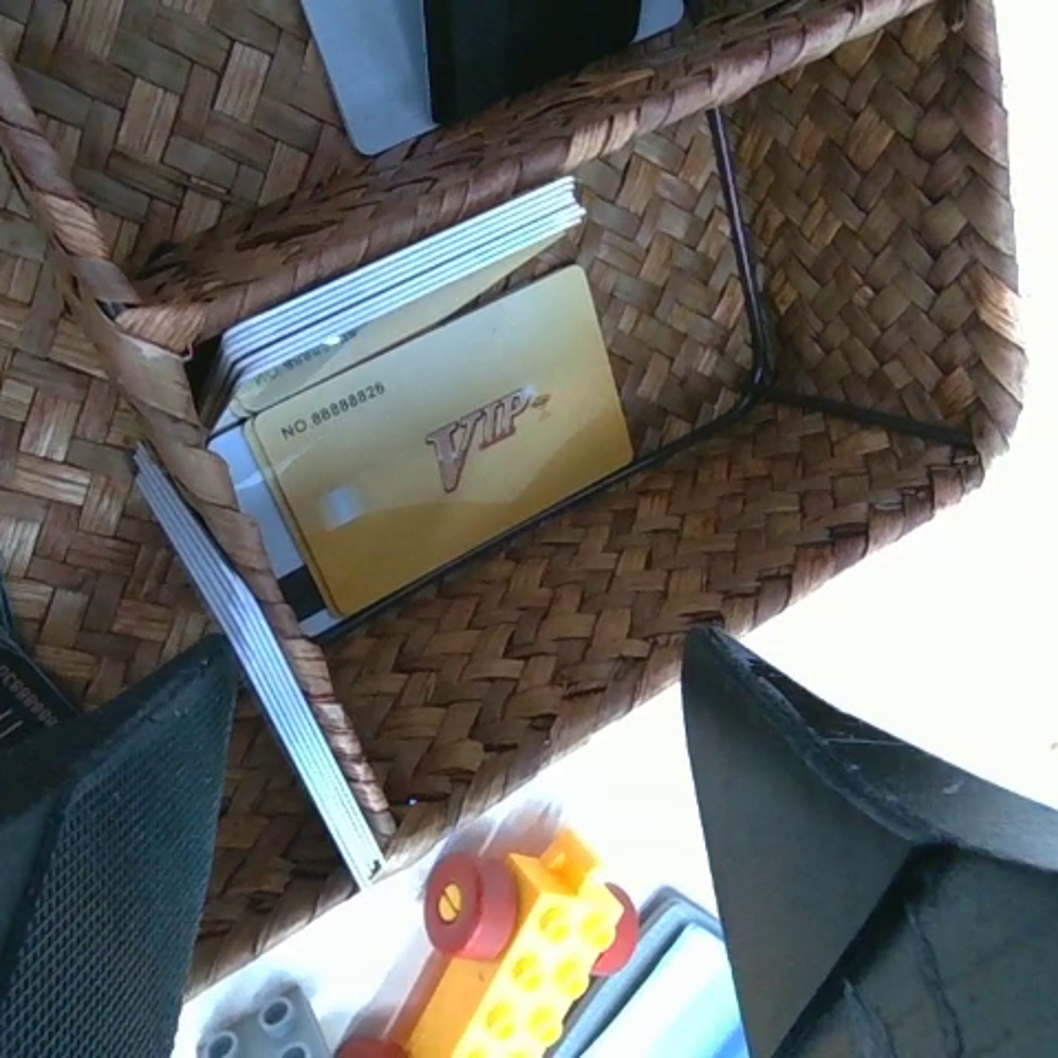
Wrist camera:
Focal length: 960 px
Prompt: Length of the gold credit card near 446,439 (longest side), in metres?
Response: 0.088 metres

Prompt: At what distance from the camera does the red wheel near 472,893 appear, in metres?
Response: 0.255 metres

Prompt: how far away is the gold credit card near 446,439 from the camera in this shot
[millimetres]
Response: 228 millimetres

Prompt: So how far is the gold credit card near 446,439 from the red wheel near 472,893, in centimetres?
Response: 12.2 centimetres

